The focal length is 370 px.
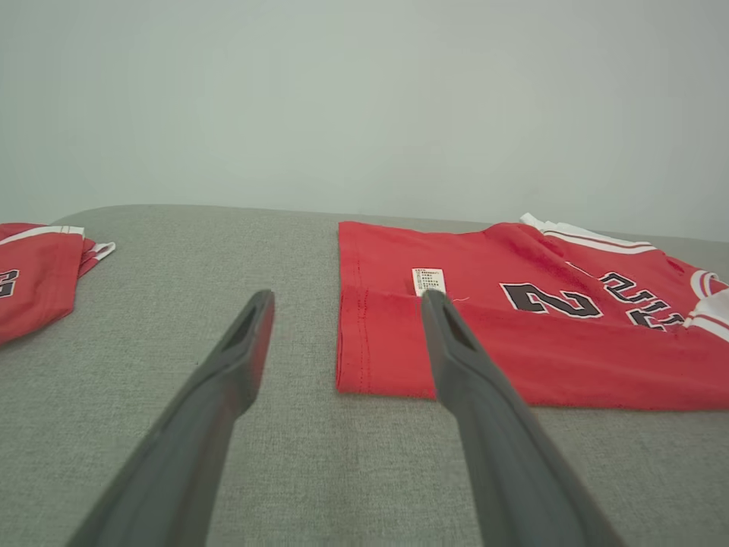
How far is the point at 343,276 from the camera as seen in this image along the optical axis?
308 millimetres

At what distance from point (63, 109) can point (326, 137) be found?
0.400 metres

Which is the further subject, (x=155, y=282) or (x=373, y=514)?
(x=155, y=282)

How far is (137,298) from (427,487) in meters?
0.238

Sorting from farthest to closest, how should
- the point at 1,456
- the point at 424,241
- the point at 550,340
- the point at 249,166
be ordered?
the point at 249,166 > the point at 424,241 > the point at 550,340 > the point at 1,456

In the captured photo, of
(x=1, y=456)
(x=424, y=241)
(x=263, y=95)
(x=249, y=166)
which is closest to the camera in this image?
(x=1, y=456)

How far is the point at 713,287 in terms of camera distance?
1.190ft

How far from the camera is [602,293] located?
330mm

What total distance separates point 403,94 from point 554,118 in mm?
255

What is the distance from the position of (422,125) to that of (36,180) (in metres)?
0.641

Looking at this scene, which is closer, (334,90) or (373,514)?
(373,514)

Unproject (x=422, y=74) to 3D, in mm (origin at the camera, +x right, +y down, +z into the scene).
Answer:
(87, -299, 548)

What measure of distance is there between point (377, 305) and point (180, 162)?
474mm

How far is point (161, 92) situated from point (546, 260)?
1.844 feet

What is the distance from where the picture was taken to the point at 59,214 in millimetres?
595

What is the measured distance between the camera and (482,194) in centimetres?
66.2

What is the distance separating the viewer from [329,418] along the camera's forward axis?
0.682ft

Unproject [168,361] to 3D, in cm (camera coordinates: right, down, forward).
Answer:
(-12.3, 5.5, 22.6)

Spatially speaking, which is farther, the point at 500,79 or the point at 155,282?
the point at 500,79

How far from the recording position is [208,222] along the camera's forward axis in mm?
396

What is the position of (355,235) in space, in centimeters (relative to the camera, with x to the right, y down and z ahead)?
(-0.9, -3.9, 37.5)

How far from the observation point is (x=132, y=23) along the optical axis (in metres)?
0.469

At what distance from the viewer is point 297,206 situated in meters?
0.633
